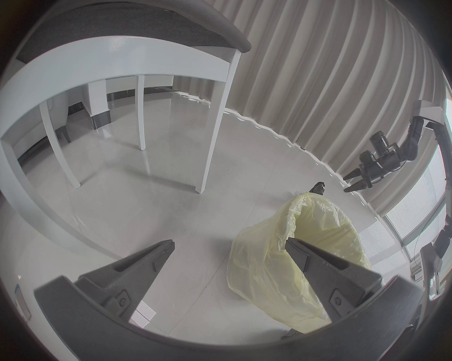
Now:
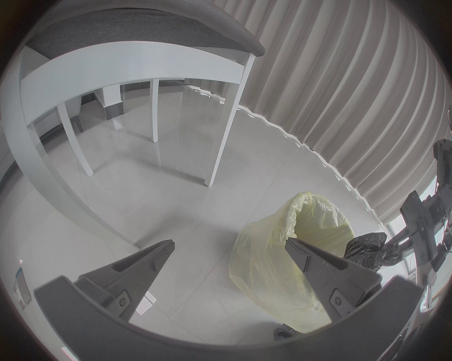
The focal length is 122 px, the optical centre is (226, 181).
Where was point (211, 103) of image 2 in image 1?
[200, 108]
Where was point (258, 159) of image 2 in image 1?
[250, 162]
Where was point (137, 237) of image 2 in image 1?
[127, 253]
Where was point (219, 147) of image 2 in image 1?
[208, 151]
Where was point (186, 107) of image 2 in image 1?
[175, 113]
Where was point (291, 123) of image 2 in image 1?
[281, 123]
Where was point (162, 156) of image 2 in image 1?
[150, 164]
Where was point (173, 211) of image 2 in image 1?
[164, 222]
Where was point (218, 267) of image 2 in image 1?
[215, 278]
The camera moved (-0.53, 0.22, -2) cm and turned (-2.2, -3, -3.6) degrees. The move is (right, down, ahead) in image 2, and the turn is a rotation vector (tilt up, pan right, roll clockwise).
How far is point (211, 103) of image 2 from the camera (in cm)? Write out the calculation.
In image 1: (200, 108)
Lens distortion: too large to triangulate
Estimated depth: about 118.3 cm
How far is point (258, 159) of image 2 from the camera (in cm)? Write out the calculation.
In image 1: (250, 162)
Lens distortion: small
Without the rotation = (250, 162) rotated by (2.2, 3, 3.6) degrees = (258, 159)
Parallax in x = 258 - 258 = 0 px, too small to triangulate
Estimated depth: about 69.9 cm
